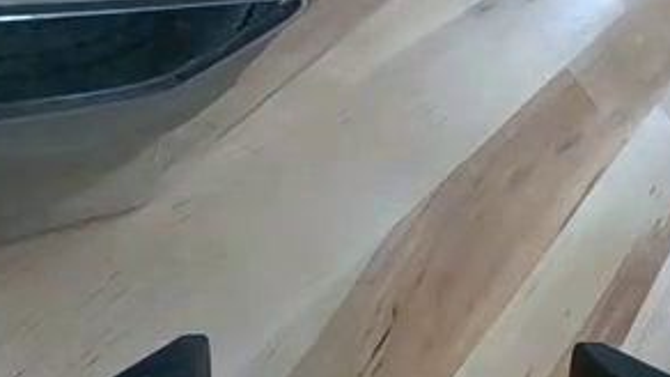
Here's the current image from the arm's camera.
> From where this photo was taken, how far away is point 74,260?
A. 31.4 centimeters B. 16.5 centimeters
B
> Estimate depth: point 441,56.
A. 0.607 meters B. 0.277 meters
B
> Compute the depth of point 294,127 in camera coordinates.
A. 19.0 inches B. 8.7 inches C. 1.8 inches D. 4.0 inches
B
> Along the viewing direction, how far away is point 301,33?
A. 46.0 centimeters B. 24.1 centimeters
B
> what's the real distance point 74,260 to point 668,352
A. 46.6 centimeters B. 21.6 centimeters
B
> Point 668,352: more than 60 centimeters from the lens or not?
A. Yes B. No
B
